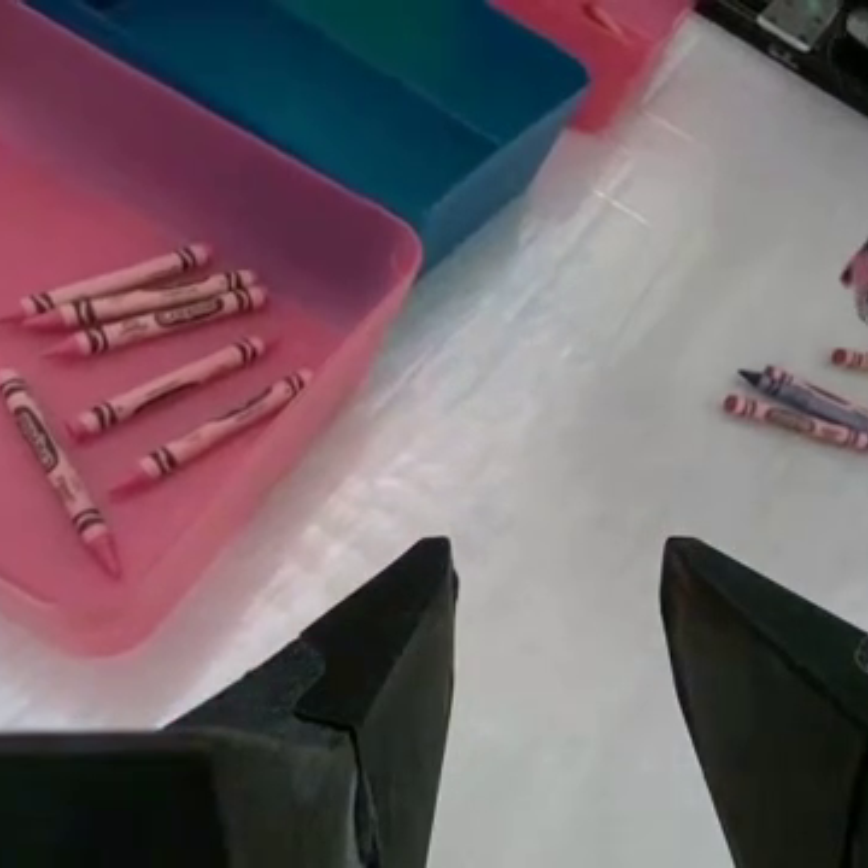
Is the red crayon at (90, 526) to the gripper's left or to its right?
left
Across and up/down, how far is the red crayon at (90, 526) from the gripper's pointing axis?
14.2 centimetres to the left, 6.0 centimetres down
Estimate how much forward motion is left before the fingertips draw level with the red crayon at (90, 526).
13.6 centimetres
